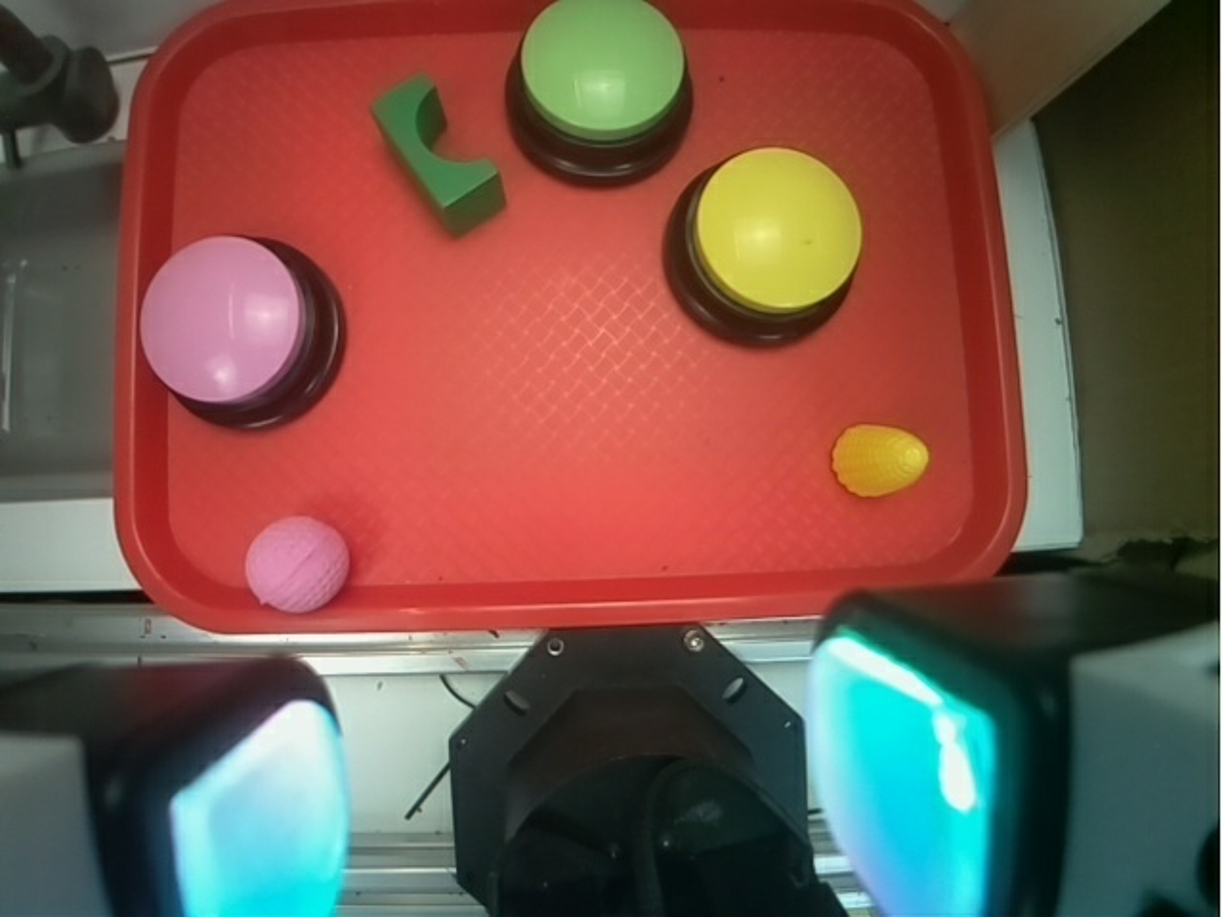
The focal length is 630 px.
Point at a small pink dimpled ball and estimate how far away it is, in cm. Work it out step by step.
Location: (298, 564)
Edges: (248, 548), (344, 580)
Apparent size = √((344 − 248)² + (580 − 548)²) = 101 px
Physical size ≈ 4.3 cm
Depth = focal length × physical size ÷ apparent size = 630 × 4.3 ÷ 101 = 26.8 cm
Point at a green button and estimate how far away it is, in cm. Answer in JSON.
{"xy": [602, 77], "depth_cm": 29.0}
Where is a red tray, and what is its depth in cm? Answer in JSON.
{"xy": [573, 383], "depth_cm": 31.5}
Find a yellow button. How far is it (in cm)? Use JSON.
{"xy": [774, 234], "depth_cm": 28.2}
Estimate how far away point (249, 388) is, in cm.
27.1
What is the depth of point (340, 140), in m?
0.320
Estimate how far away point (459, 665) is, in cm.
30.8
